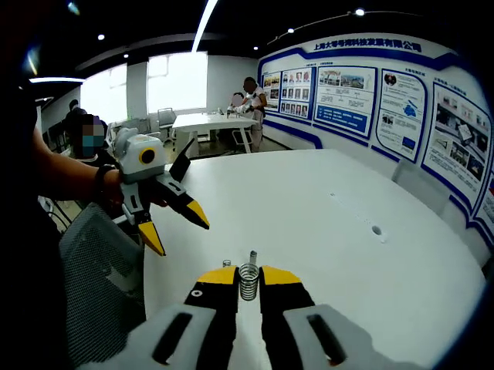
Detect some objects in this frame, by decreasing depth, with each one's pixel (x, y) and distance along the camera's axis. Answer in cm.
gray mesh chair: [166, 117]; 363.6 cm
blue white wall poster: [271, 83]; 355.9 cm
blue white wall poster: [296, 90]; 283.8 cm
white table: [194, 122]; 206.5 cm
blue white wall poster: [345, 98]; 186.5 cm

